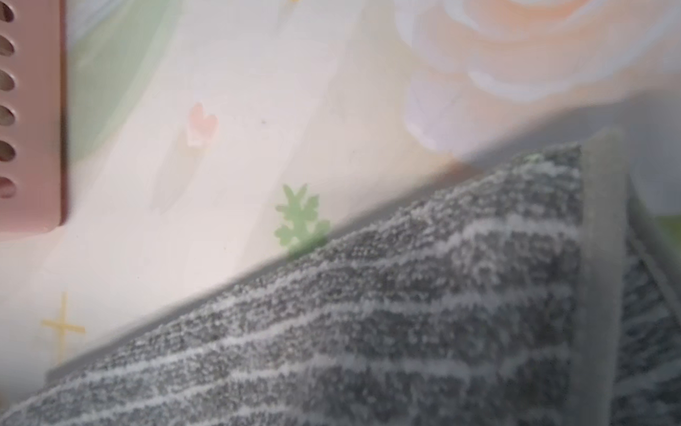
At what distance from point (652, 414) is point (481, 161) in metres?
0.071

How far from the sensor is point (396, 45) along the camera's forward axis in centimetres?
11.9

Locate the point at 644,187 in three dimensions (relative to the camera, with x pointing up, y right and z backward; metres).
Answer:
(0.006, 0.078, -0.083)

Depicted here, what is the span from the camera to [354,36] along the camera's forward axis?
12.6 cm

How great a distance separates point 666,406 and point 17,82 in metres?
0.256

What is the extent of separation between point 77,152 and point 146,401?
0.391 ft

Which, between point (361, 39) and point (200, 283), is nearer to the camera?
point (361, 39)

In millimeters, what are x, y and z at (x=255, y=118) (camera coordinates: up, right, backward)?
(33, -31, -142)

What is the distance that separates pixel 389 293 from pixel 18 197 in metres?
0.171

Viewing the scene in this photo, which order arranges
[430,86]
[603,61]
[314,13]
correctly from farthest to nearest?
1. [314,13]
2. [430,86]
3. [603,61]

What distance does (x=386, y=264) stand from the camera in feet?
0.314

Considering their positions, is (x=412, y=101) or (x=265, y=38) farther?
(x=265, y=38)

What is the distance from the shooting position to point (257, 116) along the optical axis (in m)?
0.141

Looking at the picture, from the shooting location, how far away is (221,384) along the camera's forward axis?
4.66 inches

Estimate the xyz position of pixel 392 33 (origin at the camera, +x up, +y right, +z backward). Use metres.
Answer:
(0.055, 0.018, -0.120)

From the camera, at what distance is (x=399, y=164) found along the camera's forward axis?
11.4 centimetres

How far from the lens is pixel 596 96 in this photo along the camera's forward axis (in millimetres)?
90

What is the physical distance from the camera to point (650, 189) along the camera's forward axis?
8.2 cm

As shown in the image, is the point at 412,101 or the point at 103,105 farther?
the point at 103,105

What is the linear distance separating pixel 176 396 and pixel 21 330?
0.419 feet

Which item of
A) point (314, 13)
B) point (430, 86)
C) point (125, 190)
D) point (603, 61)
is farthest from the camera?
point (125, 190)

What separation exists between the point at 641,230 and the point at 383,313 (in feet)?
0.223

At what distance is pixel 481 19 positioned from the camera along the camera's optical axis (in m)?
0.107
